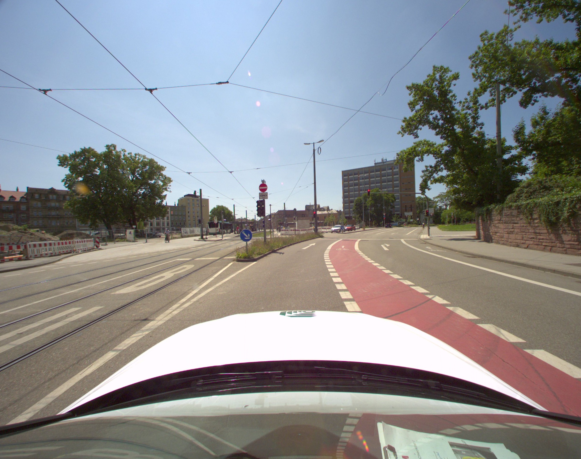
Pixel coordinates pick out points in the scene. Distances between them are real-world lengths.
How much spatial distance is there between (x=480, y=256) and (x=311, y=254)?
8115 millimetres

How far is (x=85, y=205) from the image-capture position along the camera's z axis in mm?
46110

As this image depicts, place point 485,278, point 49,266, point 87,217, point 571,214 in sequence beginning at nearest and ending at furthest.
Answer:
point 485,278 < point 571,214 < point 49,266 < point 87,217

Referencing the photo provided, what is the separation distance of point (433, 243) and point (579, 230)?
8.37 m

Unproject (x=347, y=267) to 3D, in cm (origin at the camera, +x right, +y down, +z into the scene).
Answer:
(196, 143, 806)

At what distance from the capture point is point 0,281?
7414 mm

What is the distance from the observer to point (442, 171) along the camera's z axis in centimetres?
2092

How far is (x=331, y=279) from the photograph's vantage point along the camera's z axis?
6.39 m

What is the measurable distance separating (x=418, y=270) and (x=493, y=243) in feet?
37.2

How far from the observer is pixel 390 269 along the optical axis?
7.75 metres

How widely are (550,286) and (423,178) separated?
18131 millimetres

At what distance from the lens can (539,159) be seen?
16285 millimetres

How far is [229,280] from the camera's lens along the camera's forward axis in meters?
6.36

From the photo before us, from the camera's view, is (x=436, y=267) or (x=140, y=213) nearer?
(x=436, y=267)

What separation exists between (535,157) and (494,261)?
14.2 m

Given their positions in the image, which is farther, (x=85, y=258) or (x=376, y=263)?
(x=85, y=258)

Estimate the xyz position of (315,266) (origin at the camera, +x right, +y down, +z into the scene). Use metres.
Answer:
(0.80, 1.46, 8.48)

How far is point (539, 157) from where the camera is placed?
16.1 metres

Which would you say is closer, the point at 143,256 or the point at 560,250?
the point at 560,250

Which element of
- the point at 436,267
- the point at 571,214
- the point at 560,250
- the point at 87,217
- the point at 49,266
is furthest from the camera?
the point at 87,217

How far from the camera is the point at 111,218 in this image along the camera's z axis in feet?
152

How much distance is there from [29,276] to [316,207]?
23.8 m

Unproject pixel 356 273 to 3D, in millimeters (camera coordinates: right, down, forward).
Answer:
(1978, 1446, 6971)
